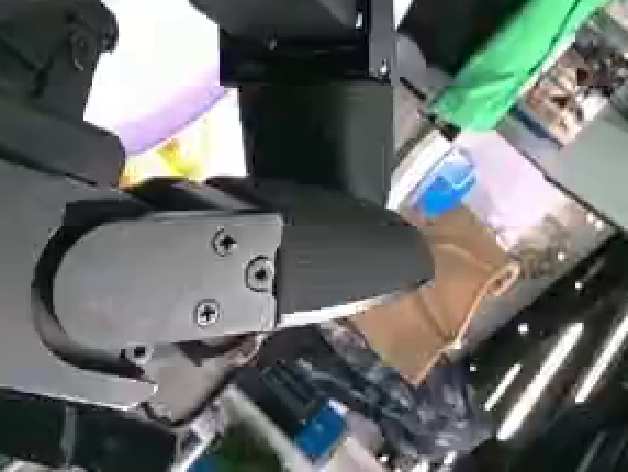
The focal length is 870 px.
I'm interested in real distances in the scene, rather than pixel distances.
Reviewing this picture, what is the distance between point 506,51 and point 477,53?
4.1cm

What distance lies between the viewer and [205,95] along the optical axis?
17.02 inches

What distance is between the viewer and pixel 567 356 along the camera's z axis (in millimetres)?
4825

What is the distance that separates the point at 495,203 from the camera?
4976 millimetres

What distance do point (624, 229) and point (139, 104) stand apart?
1.09 metres

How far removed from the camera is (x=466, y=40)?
101.1 centimetres

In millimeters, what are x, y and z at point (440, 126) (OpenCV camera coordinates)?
(162, -144, 1126)

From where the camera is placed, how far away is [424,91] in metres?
1.09

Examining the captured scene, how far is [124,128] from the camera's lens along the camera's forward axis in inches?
15.78

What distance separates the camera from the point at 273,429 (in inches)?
207.16

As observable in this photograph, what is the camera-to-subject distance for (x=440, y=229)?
1378 mm

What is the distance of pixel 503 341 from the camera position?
5.24m

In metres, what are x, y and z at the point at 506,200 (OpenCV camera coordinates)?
(1.079, -0.207, 4.957)

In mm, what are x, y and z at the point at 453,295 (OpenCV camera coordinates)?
(205, 86, 1310)
